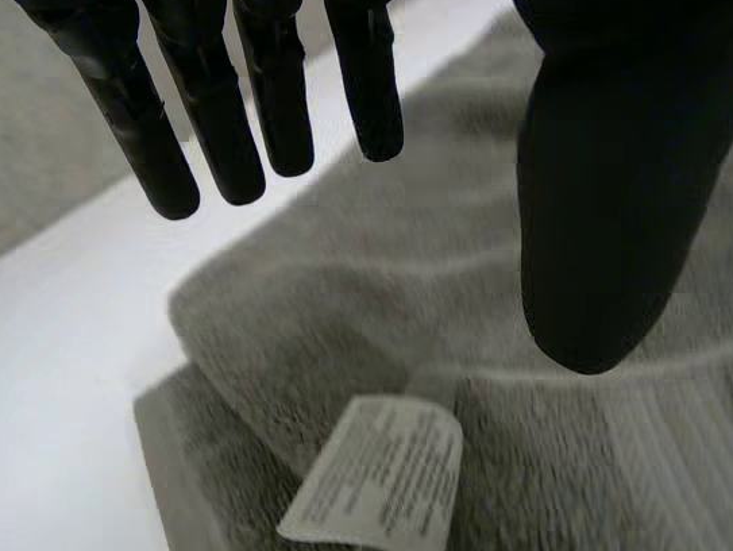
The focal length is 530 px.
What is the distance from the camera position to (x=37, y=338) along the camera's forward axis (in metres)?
0.433

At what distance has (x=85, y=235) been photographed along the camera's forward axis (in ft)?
1.813

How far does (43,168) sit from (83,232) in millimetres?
101

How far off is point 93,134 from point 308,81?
263mm

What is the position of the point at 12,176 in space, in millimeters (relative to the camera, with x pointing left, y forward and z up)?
(388, 573, 109)

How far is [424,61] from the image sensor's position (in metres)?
0.600

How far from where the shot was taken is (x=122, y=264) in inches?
18.89

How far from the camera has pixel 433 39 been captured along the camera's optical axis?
0.641m

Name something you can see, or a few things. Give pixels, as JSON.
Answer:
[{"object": "towel", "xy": [375, 300]}]

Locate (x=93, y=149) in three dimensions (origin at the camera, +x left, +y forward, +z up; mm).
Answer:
(317, 610, 147)

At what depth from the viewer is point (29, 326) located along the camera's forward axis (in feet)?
1.485

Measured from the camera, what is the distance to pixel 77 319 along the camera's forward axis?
0.435m

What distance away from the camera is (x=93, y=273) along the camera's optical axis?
485 millimetres

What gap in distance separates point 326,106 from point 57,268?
32.9 centimetres

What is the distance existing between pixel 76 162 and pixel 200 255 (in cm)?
27.5
